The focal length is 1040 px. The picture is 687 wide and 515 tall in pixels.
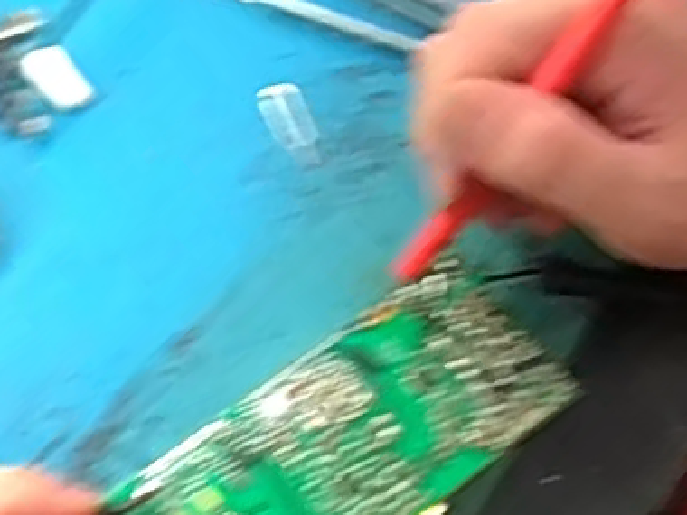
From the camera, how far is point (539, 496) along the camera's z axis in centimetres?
31.5

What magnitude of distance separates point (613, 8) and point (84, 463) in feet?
0.65

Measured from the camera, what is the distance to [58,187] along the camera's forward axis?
1.143 feet

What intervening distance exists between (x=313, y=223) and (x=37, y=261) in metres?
0.09

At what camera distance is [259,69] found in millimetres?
367

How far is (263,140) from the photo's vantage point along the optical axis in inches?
14.05

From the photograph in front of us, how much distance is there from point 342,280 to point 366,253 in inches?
0.47

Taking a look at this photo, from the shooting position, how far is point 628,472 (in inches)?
12.56

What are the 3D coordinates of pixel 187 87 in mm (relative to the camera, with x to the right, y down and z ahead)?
(-55, -59, 365)

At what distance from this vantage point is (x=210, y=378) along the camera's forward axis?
32.8cm

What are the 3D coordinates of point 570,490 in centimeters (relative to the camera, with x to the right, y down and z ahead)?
(6.7, 7.0, 31.6)

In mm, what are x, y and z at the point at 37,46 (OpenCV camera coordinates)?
(-109, -74, 366)

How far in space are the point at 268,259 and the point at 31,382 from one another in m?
0.09

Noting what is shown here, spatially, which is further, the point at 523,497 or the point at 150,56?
the point at 150,56

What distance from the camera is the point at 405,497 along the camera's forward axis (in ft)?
0.95

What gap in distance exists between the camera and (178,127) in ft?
1.18

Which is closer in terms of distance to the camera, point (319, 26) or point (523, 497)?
point (523, 497)

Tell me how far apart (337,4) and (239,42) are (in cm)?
3.6

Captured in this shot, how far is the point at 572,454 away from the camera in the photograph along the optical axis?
0.32m

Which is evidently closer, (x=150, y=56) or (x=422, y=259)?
(x=422, y=259)

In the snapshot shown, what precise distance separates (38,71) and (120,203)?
2.20 inches
